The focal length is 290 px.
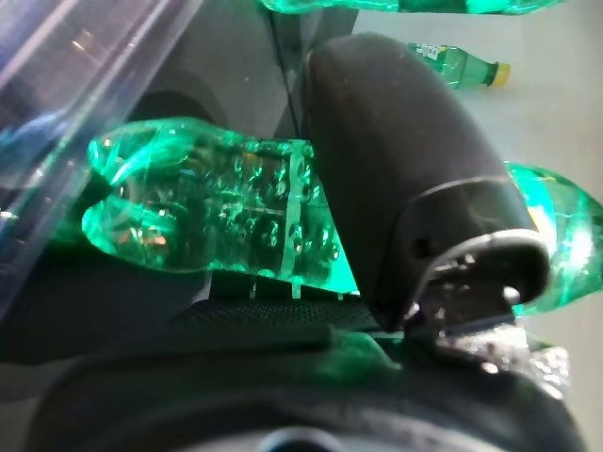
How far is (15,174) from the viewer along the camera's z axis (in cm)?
8.7

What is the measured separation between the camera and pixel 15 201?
0.09m

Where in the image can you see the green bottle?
(217, 220)
